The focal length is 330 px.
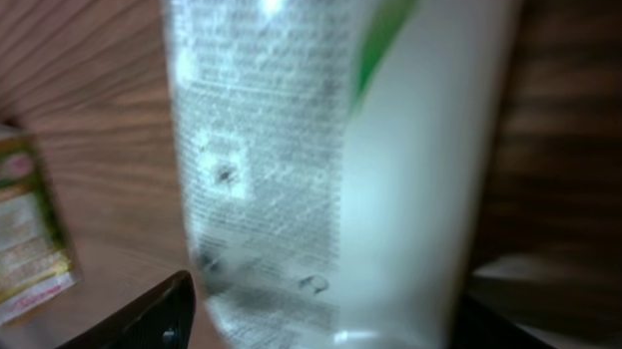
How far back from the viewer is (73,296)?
0.929 feet

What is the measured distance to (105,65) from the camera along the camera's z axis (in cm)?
13.4

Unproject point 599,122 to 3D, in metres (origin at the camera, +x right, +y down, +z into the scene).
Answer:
(0.057, -0.010, 0.064)

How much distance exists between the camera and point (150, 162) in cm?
14.4

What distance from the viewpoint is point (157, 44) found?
0.375 ft

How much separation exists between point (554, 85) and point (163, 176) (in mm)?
141

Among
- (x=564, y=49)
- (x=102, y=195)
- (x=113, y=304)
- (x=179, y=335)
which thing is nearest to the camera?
(x=564, y=49)

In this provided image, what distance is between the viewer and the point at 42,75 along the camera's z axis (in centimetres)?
16.3

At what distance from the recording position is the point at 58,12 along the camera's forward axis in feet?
0.445

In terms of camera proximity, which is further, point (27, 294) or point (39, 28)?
point (27, 294)

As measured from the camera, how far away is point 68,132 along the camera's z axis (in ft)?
0.564

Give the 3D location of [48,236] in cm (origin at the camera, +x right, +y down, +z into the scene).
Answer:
(-18.3, 4.4, 22.1)

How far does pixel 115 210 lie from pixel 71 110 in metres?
0.058

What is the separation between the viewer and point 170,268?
0.174 metres

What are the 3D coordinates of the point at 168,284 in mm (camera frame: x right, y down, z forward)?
(-36, 28, 81)

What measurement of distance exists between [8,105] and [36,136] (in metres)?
0.028

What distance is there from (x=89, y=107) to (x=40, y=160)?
8.8 cm

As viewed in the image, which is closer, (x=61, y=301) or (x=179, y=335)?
(x=179, y=335)

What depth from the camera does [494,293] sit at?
0.291ft

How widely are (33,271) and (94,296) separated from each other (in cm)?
4.8

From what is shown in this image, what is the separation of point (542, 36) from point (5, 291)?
0.309 meters

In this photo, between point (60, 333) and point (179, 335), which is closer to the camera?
point (179, 335)

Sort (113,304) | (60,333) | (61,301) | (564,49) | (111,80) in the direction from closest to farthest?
1. (564,49)
2. (111,80)
3. (113,304)
4. (61,301)
5. (60,333)
